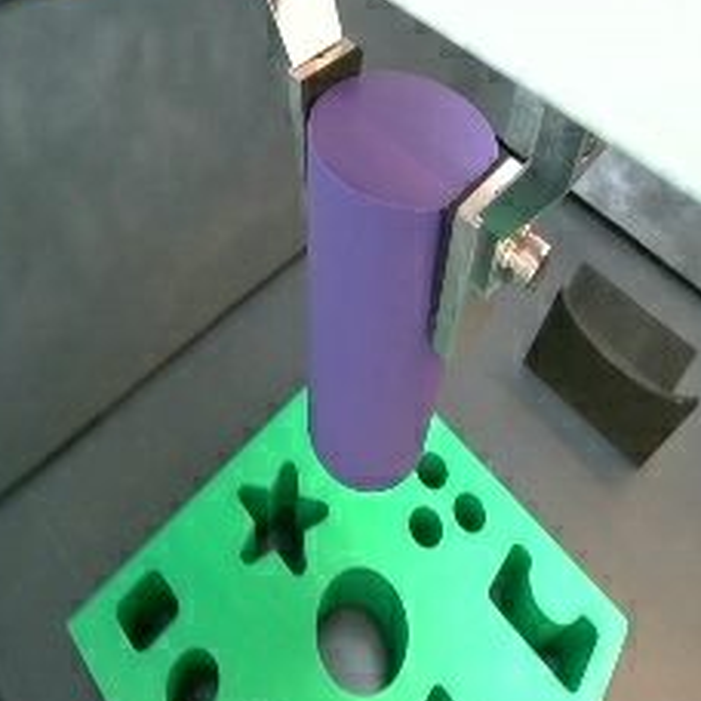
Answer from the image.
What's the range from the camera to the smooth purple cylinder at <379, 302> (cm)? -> 13.0
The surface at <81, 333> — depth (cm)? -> 35.2
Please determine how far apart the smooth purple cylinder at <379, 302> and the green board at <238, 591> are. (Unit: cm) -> 19.3
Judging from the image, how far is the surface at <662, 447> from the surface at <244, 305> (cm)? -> 39.0
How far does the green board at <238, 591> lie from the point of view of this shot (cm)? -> 27.0
